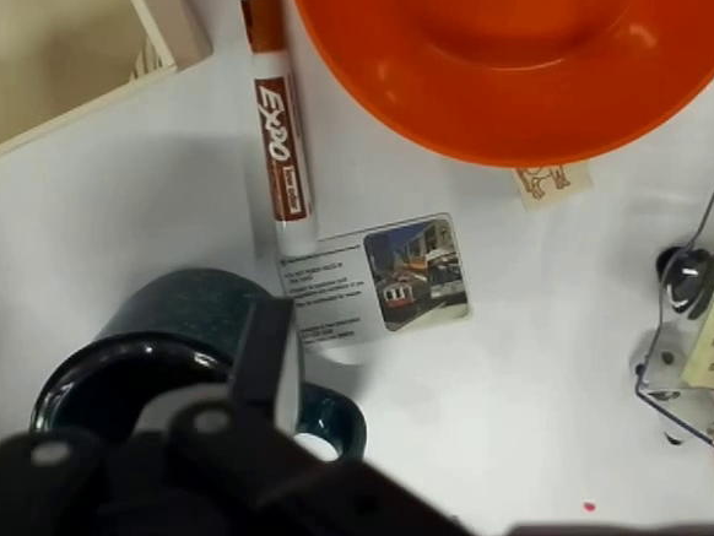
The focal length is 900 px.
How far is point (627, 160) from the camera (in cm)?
40.5
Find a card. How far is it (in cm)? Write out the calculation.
Position in the image: (372, 290)
Edge pixels: (362, 230), (386, 336)
Apparent size = sqrt((386 - 362)^2 + (336 - 230)^2) = 109 px
Actual size ≈ 5.4 cm
Distance from the camera = focal length * actual size / apparent size = 900 * 5.4 / 109 = 44.6 cm
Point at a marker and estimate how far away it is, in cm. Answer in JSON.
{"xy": [263, 4], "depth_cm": 38.3}
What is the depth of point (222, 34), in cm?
40.1
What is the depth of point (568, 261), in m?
0.422
